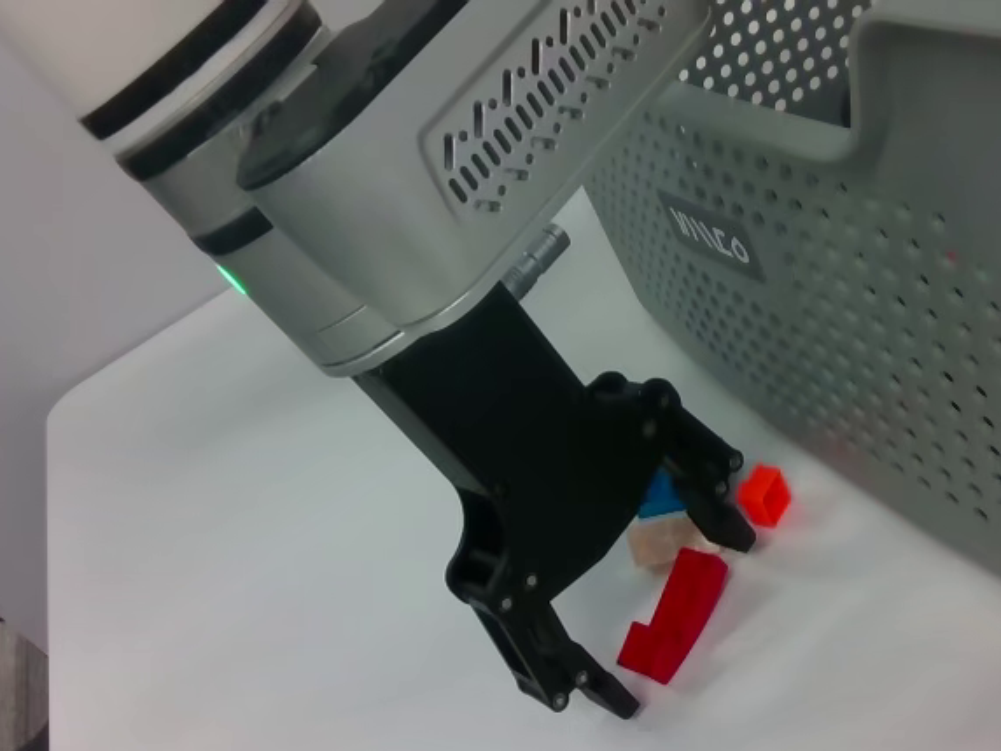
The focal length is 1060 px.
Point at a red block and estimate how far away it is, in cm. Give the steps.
Position in the image: (657, 648)
Edges: (640, 672), (710, 555)
Apparent span = √((710 - 640)² + (672 - 555)²) = 136 px
Physical span ≈ 4.7 cm
Depth = focal length × physical span / apparent span = 1060 × 4.7 / 136 = 36.6 cm
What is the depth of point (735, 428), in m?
0.420
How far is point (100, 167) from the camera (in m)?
0.665
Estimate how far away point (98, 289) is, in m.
0.700
